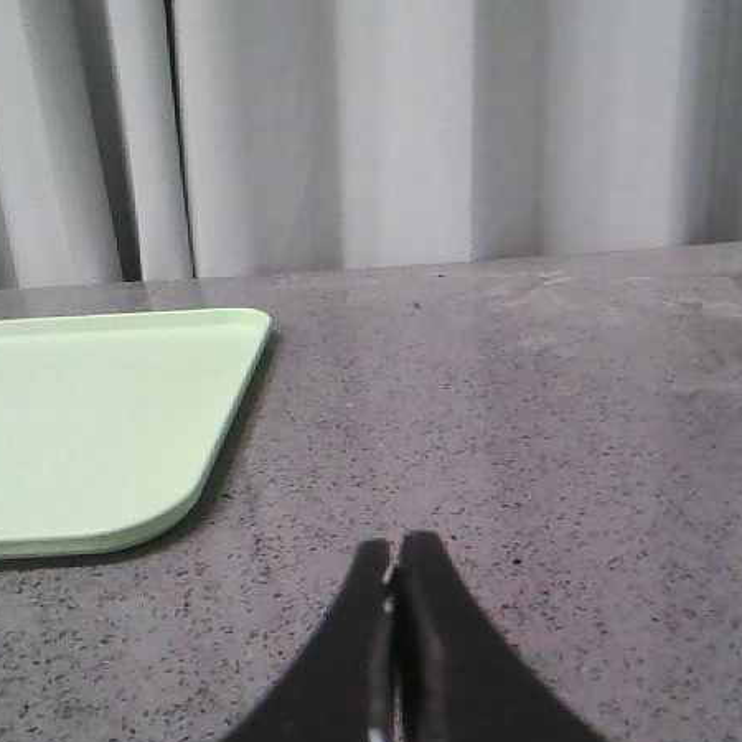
If the gripper were to line up with the tray @ x=20, y=429, would it shift left or right? left
How far past the fingertips, in the pointing direction, is the tray @ x=20, y=429? Measure in m. 0.274 m
